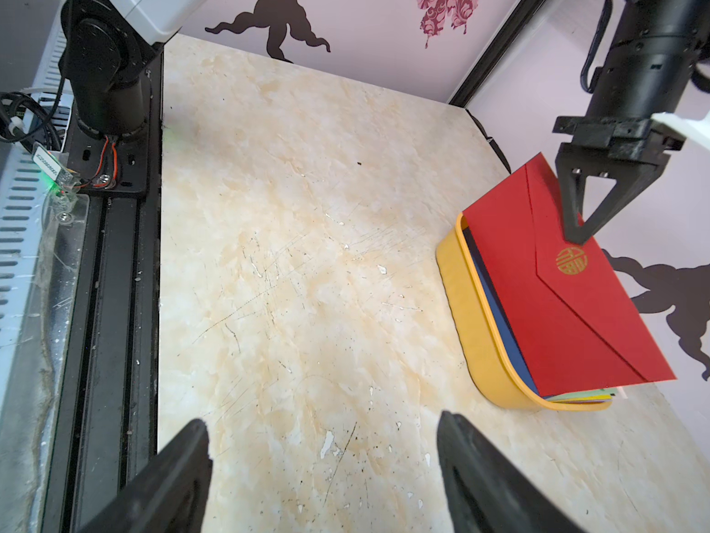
camera depth of the spot at (392, 370): 34.4 centimeters.
the spot at (2, 305) observed depth: 21.1 centimeters.
farther target (the spot at (85, 187), the spot at (132, 426)): The spot at (85, 187).
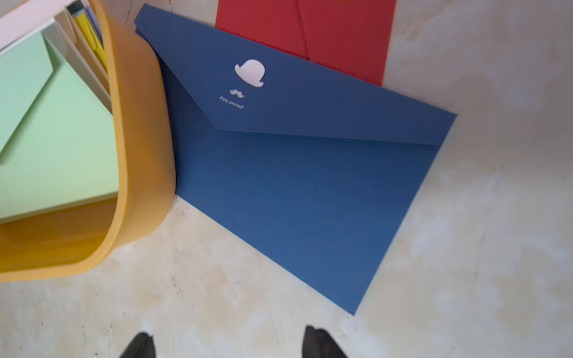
camera depth of the spot at (277, 190): 20.3 centimeters.
the spot at (367, 108) observed depth: 18.3 centimeters.
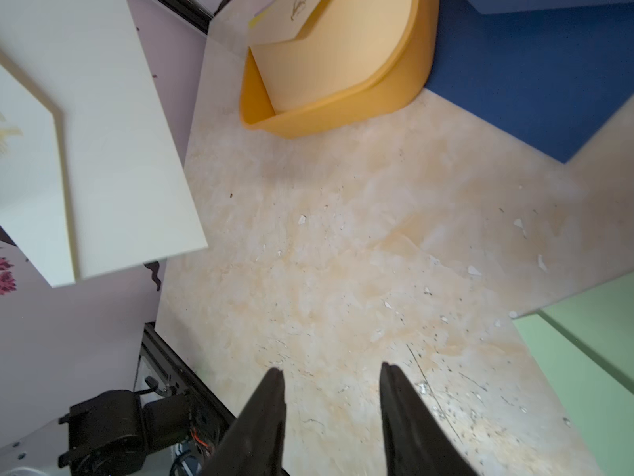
camera depth of the spot at (390, 95): 22.5 centimeters.
the spot at (633, 160) observed depth: 14.4 centimeters.
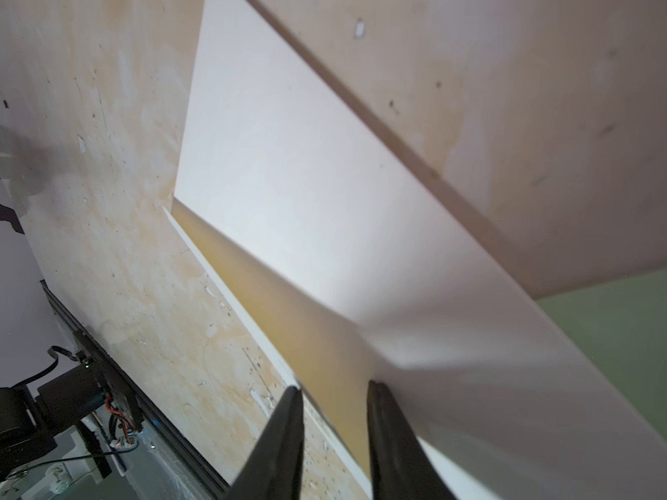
camera depth of the spot at (25, 403): 34.5 centimeters.
the spot at (230, 199) observed depth: 11.1 centimeters.
